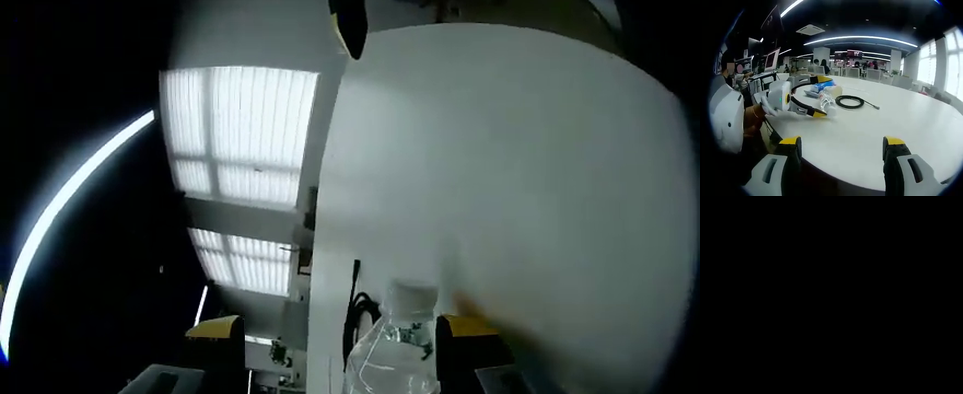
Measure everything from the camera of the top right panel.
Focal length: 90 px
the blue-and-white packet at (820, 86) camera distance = 47.5 cm
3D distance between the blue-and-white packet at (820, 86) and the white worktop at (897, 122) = 42.3 cm
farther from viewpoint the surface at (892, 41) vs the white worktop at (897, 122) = The surface at (892, 41)
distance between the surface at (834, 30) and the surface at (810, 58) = 249.6 cm
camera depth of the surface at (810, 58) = 499.9 cm
